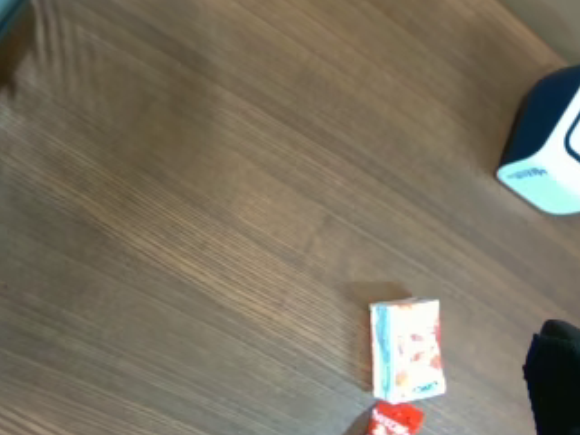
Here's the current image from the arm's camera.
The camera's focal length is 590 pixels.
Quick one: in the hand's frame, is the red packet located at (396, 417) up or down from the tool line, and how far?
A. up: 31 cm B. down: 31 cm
B.
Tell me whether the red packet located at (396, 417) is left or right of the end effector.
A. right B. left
A.
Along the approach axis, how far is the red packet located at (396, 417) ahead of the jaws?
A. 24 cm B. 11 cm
A.
